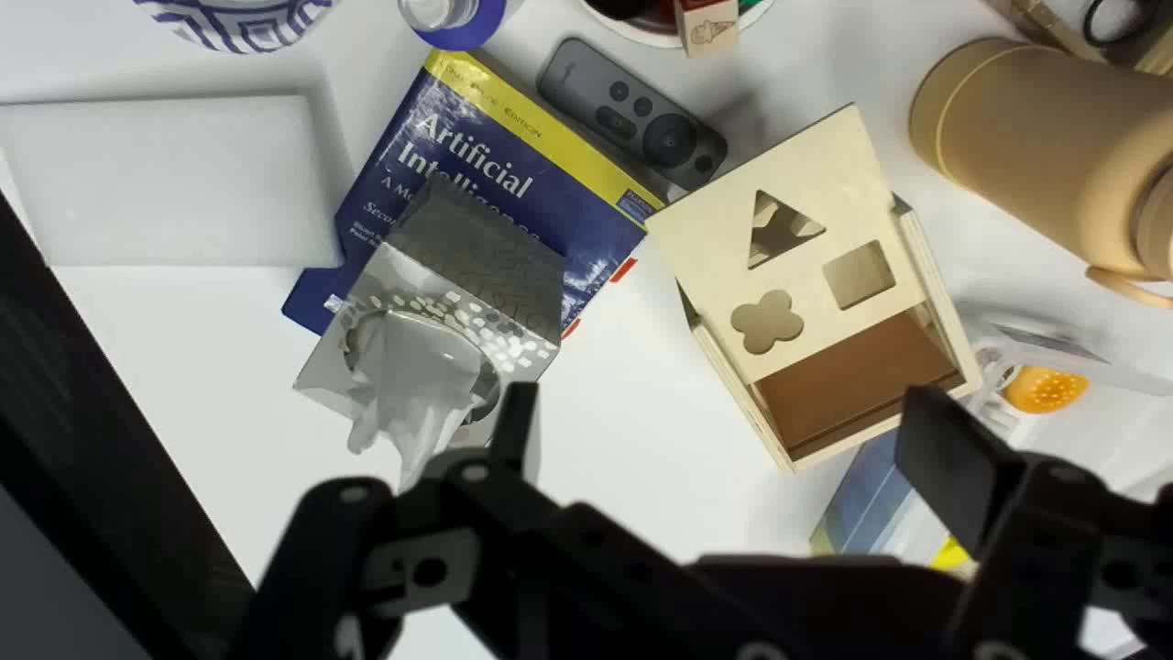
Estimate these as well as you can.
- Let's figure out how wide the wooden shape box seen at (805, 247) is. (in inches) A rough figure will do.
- About 5 inches.
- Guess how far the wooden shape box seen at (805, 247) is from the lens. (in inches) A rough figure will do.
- About 15 inches.
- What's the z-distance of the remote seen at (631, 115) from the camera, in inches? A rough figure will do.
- About 18 inches.
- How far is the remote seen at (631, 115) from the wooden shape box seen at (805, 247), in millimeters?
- About 160 millimeters.
